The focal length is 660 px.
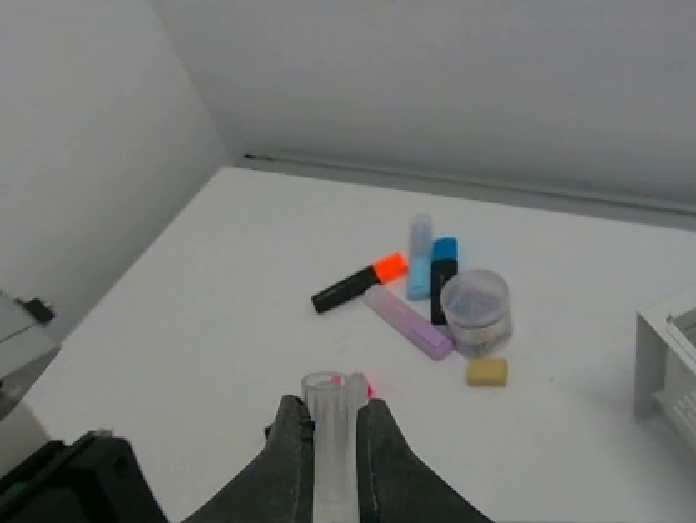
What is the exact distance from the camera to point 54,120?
831 millimetres

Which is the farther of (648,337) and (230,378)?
(230,378)

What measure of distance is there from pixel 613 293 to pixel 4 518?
1.751 ft

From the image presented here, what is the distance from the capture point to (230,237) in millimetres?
828

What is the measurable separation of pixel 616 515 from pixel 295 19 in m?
0.638

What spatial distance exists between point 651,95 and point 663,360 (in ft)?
1.002

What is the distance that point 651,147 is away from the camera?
0.667m

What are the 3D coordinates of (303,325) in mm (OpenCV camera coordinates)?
(-46, 67, 680)

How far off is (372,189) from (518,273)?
240mm

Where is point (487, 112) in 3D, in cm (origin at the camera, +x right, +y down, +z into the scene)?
(15.6, -16.6, 74.8)

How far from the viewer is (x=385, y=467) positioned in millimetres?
99

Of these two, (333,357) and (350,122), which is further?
(350,122)

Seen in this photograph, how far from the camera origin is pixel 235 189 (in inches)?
35.56

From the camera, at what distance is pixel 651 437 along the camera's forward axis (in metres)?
0.484

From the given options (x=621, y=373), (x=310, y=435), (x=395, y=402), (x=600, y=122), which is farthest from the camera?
(x=600, y=122)

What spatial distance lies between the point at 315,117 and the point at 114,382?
0.435m

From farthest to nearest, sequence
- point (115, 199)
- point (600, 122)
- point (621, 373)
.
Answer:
point (115, 199) → point (600, 122) → point (621, 373)

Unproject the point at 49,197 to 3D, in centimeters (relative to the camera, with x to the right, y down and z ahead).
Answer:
(-38.2, -8.1, 84.0)

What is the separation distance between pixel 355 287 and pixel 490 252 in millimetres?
143

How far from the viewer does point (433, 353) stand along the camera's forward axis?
0.594m

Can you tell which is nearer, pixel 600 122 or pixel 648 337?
pixel 648 337

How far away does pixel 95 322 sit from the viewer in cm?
79.1

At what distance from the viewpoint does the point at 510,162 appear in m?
0.777
